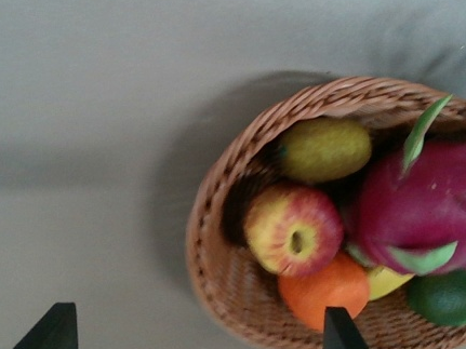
**How long is the yellowish fruit at (x=323, y=148), as best you can tell? Answer in a sentence.**
The true length of the yellowish fruit at (x=323, y=148), not its pixel size, is 6.4 cm.

**Can I get the width of the yellowish fruit at (x=323, y=148)? Answer in a sentence.**
The physical width of the yellowish fruit at (x=323, y=148) comes out to 4.5 cm.

**How much jaw opening does the apple at (x=292, y=222) require? Answer in a sentence.**
The breadth of the apple at (x=292, y=222) is about 6.8 cm.

**What is the distance between the yellowish fruit at (x=323, y=148) and the apple at (x=292, y=222), measured point to point? Answer in a sentence.**
The vector from the yellowish fruit at (x=323, y=148) to the apple at (x=292, y=222) has a length of 5.6 cm.

